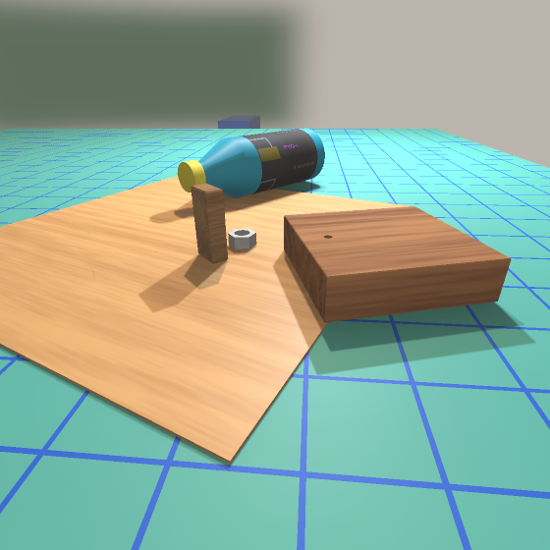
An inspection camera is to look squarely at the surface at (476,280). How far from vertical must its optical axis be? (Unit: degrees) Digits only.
90
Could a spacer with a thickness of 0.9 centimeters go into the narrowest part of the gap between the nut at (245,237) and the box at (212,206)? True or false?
True.
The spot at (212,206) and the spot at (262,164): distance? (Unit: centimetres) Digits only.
16.6
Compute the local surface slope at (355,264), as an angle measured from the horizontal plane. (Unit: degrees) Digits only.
0
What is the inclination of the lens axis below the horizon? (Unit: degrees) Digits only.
27
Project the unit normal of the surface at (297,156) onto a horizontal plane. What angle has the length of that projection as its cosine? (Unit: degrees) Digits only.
13
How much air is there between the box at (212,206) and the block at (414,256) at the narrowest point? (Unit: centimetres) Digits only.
4.4
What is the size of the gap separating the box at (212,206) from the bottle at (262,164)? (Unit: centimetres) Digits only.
10.2
